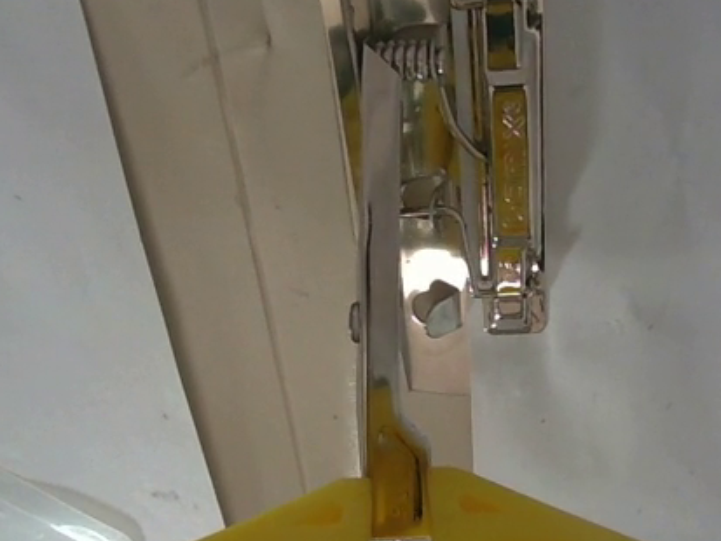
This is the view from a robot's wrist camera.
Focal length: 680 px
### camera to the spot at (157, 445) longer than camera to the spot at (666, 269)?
Yes.

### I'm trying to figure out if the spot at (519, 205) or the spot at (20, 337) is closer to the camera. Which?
spot at (519, 205)

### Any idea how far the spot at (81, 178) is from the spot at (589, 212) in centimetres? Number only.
9.1

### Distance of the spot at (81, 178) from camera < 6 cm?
No.

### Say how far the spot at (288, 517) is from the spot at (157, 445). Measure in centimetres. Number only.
8.8

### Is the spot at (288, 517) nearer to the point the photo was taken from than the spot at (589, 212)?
Yes.

